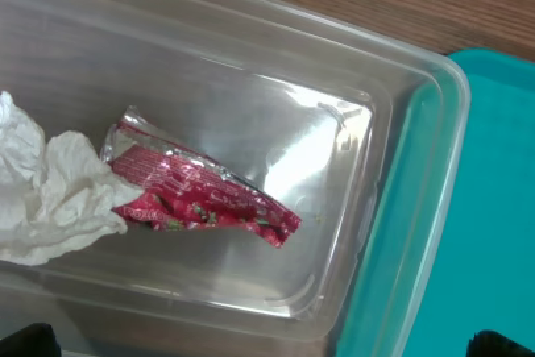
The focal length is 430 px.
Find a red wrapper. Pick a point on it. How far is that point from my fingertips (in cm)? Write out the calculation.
Where the fingertips would meet: at (260, 347), depth ≈ 9.5 cm
Red wrapper: at (198, 196), depth ≈ 25.9 cm
Ahead = object depth - fingertip depth = 25.9 - 9.5 = 16.4 cm
Right of the fingertips ≈ -3.9 cm
Down from the fingertips ≈ -3.3 cm
Distance = √(ahead² + right² + down²) = √(16.4² + (-3.9)² + (-3.3)²) = 17.2 cm
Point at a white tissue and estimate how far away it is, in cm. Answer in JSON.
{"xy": [57, 190], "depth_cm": 23.9}
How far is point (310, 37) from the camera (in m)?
0.201
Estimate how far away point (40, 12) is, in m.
0.267
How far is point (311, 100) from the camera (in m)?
0.294
